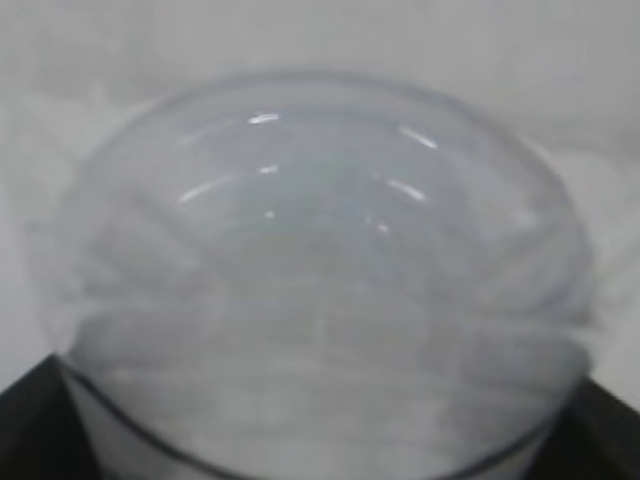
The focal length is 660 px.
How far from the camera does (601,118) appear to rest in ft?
1.039

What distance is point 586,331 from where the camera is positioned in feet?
0.775

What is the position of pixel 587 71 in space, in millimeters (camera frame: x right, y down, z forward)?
(120, -76, 302)

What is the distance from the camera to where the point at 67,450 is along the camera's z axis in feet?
0.302

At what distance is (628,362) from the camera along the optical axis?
0.223 meters

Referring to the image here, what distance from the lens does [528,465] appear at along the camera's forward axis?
0.099 m

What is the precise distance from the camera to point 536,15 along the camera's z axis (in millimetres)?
287

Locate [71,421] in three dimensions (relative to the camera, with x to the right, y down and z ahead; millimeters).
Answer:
(-35, 25, 94)

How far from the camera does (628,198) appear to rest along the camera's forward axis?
0.286m

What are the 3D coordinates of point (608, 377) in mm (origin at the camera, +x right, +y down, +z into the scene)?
(92, 44, 218)

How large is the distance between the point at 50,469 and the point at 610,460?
6.9 centimetres

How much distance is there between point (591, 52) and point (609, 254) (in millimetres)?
94

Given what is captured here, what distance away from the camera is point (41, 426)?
0.279ft

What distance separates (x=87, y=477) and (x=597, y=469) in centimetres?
7.0

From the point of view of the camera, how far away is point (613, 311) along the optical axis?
0.791 feet

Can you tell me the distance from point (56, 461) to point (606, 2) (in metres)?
0.275
